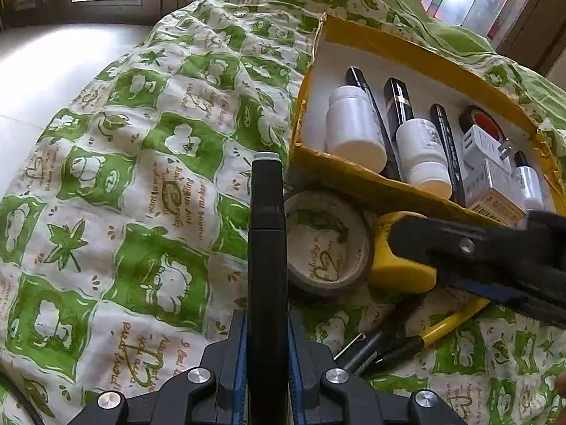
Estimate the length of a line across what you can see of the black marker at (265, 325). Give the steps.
Physical size ≈ 1.4 cm
Edge pixels: (247, 325), (287, 325)
Size in pixels = 287 - 247 = 40 px
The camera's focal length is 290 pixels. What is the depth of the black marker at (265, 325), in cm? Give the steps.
Depth = focal length × physical size / size in pixels = 290 × 1.4 / 40 = 10.2 cm
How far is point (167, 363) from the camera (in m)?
0.109
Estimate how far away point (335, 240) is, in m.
0.157
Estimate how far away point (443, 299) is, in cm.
15.7
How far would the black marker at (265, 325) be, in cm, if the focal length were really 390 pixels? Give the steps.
Depth = focal length × physical size / size in pixels = 390 × 1.4 / 40 = 13.7 cm
